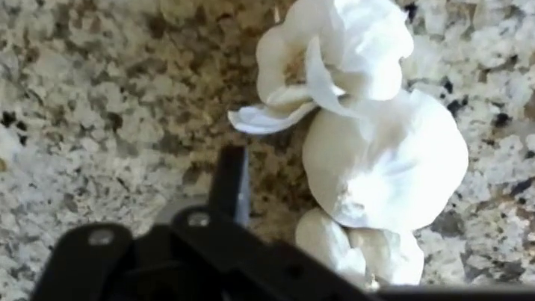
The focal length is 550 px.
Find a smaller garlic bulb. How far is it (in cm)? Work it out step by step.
Location: (320, 235)
Edges: (299, 220), (365, 274)
Apparent size = √((365 − 299)² + (274 − 220)²) = 85 px
True size ≈ 3.4 cm
Distance = focal length × true size ÷ apparent size = 550 × 3.4 ÷ 85 = 22.0 cm
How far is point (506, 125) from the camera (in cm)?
22.1
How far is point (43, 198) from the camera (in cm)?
24.9
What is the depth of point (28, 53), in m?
0.223
